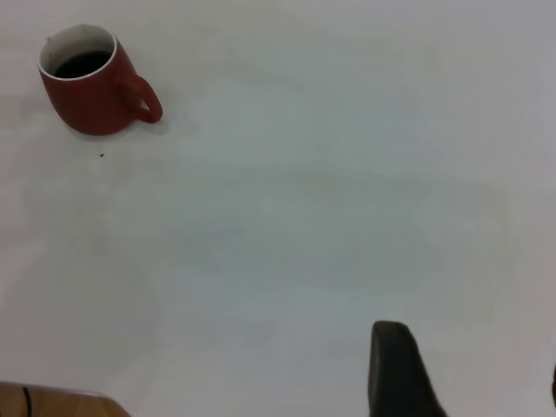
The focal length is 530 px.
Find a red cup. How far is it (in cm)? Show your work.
Location: (87, 91)
Opposite edges: (55, 108), (131, 62)
Span in the image = √((131 - 55)² + (108 - 62)²) = 89 px
Actual span ≈ 8.1 cm
Depth = focal length · actual span / span in the image = 530 · 8.1 / 89 = 48.2 cm
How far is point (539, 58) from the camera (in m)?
0.57
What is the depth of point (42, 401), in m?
0.40
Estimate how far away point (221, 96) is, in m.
0.55
